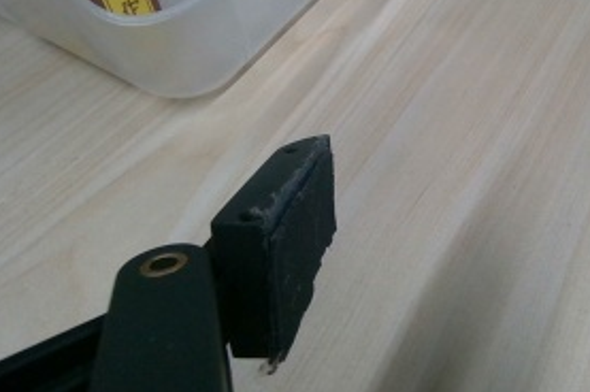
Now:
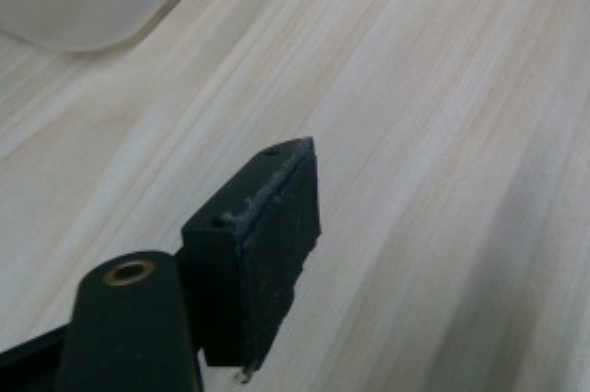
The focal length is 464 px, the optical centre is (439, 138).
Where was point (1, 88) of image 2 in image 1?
[111, 124]
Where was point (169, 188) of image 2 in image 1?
hidden
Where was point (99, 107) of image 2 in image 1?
[189, 144]
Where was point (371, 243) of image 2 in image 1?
[417, 276]
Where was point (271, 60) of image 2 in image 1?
[335, 112]
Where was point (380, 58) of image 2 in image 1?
[428, 115]
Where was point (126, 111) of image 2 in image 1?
[211, 149]
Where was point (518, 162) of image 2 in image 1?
[547, 212]
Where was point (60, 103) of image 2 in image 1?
[158, 139]
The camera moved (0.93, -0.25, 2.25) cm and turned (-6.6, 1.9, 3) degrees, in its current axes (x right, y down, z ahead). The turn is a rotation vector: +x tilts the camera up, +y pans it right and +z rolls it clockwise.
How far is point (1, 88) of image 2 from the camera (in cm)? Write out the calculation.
Match in image 1: (111, 124)
Lens distortion: small
Without the rotation = (111, 124) rotated by (6.6, -1.9, -3) degrees = (83, 87)
Shift in x = 83 - 1 = 82 px
Pixels from centre = 83 - 439 = -356 px
Depth = (focal length × move right - pixels from centre × move ahead) / shift = (464 × 0.93 - (-356) × 2.25) / 82 = (431.52 - (-801)) / 82 = 1232.52 / 82 = 15.0 cm
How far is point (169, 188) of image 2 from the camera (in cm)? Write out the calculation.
Match in image 1: hidden, so can't triangulate
Estimated depth ≈ 13.8 cm
